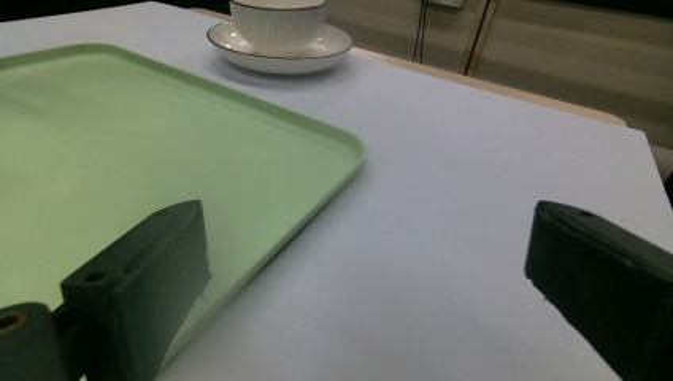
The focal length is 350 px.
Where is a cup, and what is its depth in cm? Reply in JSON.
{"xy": [278, 24], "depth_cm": 37.4}
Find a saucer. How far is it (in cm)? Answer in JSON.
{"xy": [340, 42], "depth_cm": 44.6}
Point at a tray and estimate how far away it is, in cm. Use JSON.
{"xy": [132, 138], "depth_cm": 26.9}
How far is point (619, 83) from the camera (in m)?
1.24
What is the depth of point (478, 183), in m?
0.27
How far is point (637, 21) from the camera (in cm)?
113.4
